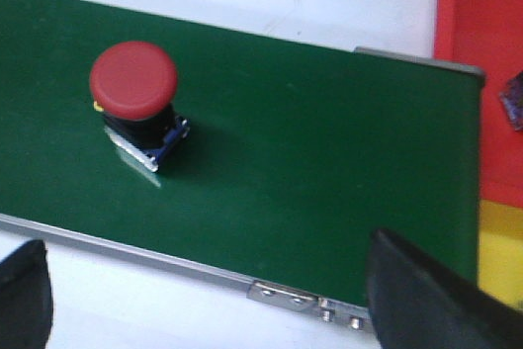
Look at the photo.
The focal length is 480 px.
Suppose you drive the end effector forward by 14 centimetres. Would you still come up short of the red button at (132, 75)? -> No
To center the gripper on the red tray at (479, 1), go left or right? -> Right
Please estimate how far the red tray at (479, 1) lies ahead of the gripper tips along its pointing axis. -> Approximately 29.6 centimetres
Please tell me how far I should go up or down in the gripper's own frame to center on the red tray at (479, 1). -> Up: 3.8 centimetres
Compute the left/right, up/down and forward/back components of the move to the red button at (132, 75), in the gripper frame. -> Left: 3.2 centimetres / up: 2.4 centimetres / forward: 10.6 centimetres
